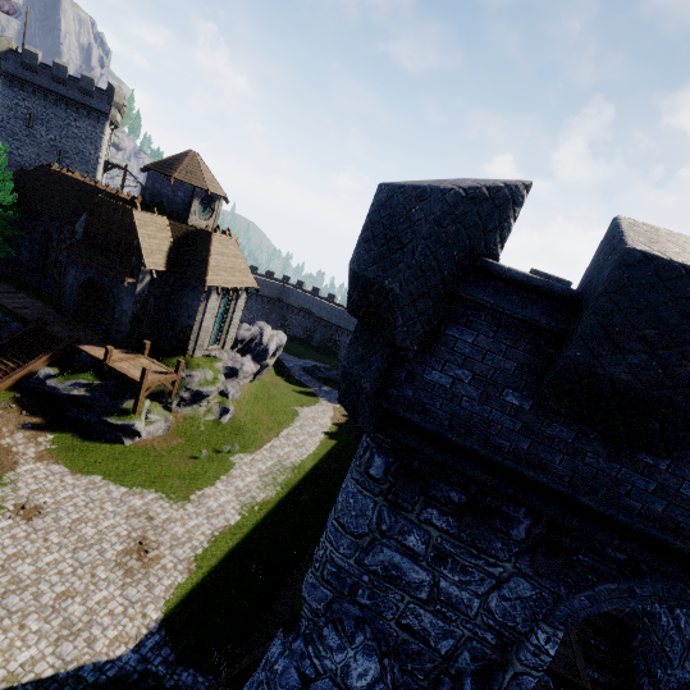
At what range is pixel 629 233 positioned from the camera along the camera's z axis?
4.38 m

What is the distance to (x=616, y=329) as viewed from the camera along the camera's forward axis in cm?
409

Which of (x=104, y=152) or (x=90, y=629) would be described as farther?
(x=104, y=152)

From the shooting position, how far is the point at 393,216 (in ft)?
16.5

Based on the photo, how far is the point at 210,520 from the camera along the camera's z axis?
21228 mm

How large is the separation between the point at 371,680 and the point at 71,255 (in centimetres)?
3157

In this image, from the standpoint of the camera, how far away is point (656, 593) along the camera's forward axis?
16.6 feet

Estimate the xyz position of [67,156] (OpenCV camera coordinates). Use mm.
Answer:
(-31552, -21259, 46270)

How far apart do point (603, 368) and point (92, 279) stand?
31285mm

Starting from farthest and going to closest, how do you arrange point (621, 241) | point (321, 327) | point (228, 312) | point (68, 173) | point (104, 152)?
point (321, 327) → point (104, 152) → point (68, 173) → point (228, 312) → point (621, 241)

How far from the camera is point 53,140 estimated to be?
45291 millimetres

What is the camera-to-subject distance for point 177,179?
29014 millimetres

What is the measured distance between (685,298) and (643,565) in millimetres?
3458

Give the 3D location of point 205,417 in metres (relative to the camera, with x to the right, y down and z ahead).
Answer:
(-10.10, 5.32, 29.09)

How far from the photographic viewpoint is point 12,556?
15551 millimetres

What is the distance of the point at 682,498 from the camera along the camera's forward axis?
14.8 ft

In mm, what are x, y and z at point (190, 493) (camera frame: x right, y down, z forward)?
(-8768, 8429, 22570)

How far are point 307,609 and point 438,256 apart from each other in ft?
20.2

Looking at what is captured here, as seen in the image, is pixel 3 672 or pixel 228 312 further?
pixel 228 312

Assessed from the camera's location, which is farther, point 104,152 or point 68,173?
point 104,152

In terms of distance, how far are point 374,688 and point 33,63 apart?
58860 mm

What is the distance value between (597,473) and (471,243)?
9.85 ft

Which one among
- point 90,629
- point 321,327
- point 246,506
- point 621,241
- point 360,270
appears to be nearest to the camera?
point 621,241
